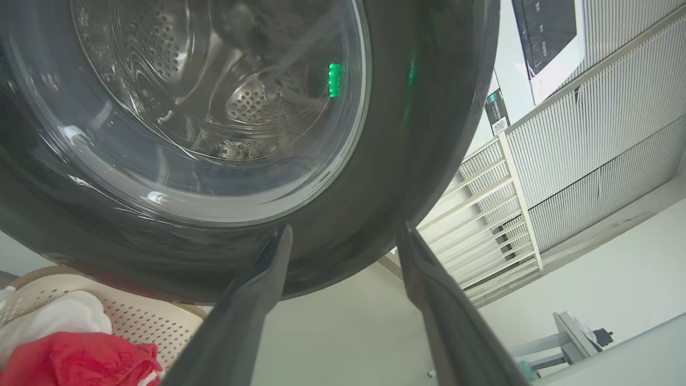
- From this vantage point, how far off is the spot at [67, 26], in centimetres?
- 23.9 centimetres
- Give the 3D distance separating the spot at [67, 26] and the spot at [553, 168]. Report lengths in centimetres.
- 233.3 centimetres
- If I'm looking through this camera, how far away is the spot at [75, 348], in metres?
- 0.298 metres
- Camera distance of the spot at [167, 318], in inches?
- 16.7 inches
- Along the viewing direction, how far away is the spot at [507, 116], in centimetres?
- 34.7 centimetres
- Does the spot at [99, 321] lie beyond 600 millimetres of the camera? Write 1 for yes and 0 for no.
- 0
